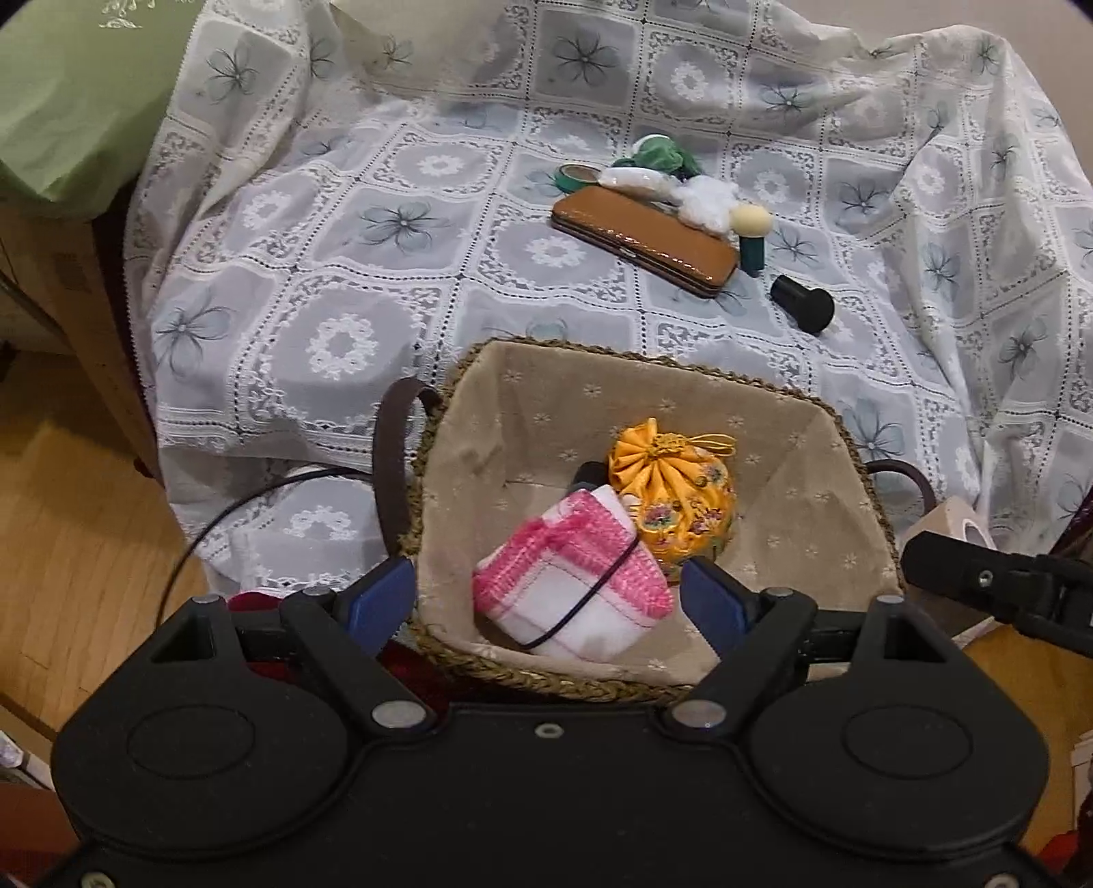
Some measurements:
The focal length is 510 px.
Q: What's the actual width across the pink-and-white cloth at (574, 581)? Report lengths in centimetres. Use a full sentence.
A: Edge to edge, the pink-and-white cloth at (574, 581) spans 7.2 cm.
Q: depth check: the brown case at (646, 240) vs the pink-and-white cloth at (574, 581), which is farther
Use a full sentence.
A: Looking at the brown case at (646, 240) and the pink-and-white cloth at (574, 581), the one further back is the brown case.
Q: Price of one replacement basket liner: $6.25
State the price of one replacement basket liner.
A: One replacement basket liner costs $6.25.
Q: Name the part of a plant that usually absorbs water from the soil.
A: The roots usually absorb water from the soil.
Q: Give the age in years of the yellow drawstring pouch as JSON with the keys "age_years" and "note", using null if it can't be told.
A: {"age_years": null, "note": "The photo does not show how old the pouch is."}
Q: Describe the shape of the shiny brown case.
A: A long, flat rectangle with rounded corners
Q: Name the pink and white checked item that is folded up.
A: It is a folded piece of cloth, like a small towel.
